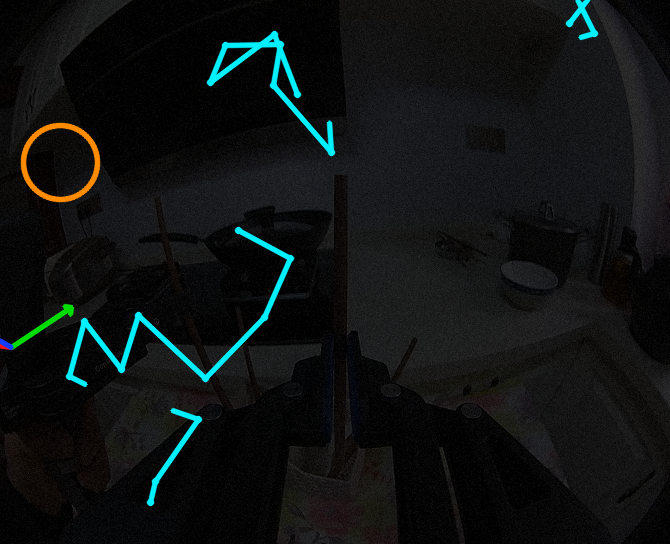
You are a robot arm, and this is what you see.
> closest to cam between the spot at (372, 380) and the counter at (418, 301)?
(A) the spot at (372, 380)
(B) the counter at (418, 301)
(A)
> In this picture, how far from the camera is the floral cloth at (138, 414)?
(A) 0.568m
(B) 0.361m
(B)
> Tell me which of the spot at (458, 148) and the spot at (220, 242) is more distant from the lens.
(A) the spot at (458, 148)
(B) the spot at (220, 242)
(A)
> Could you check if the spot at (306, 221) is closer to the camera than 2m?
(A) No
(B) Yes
(B)
